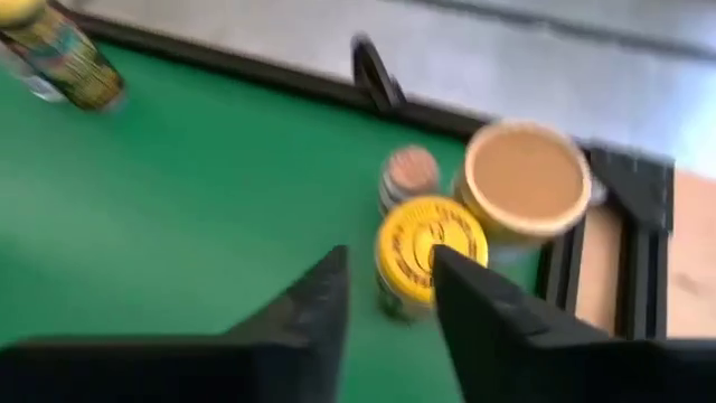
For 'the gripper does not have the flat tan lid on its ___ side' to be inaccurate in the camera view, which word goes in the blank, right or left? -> Right.
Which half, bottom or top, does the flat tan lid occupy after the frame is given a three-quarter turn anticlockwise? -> Bottom.
